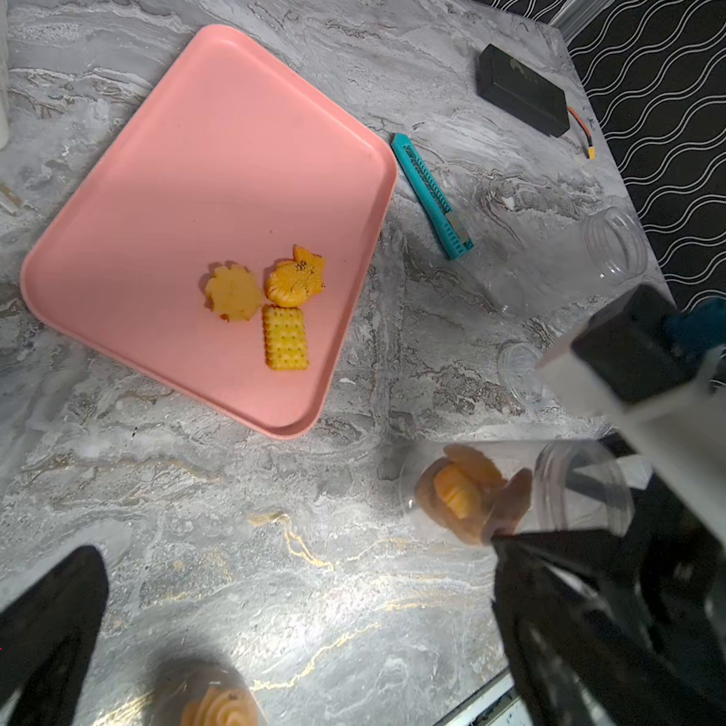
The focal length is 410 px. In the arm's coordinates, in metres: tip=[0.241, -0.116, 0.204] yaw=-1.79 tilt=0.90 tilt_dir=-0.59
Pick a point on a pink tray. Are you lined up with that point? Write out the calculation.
Pink tray: pixel (172, 158)
Where the gripper would land, going straight down: (181, 528)
Offset right in the image ≈ -0.034 m
Offset up in the image ≈ 0.257 m
Image right, in the arm's axes = (cos(yaw), sin(yaw)) = (cos(-1.79), sin(-1.79)) = (-0.217, -0.976)
Image up, in the arm's axes = (-sin(yaw), cos(yaw)) = (0.976, -0.217)
Move = offset right × image right + offset up × image up = -0.034 × (-0.217, -0.976) + 0.257 × (0.976, -0.217) = (0.258, -0.023) m
New position = tip + move = (0.241, -0.116) + (0.258, -0.023) = (0.499, -0.139) m
Distance to move = √(0.258² + (-0.023)²) = 0.259 m
Lined up (within 0.02 m)? 0.259 ≥ 0.02, so no
